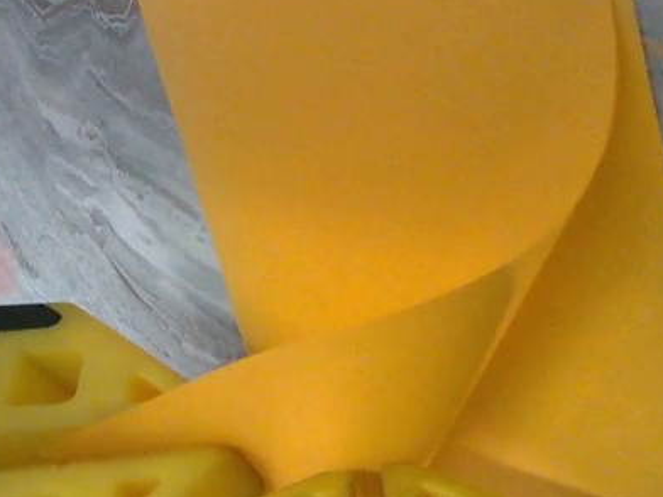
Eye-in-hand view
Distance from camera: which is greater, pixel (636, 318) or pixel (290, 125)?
pixel (290, 125)
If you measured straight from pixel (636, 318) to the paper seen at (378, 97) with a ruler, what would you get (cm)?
5
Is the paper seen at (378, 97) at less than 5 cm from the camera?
No
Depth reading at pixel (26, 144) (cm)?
23
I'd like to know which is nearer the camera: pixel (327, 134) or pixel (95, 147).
pixel (327, 134)
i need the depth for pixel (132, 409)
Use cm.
9
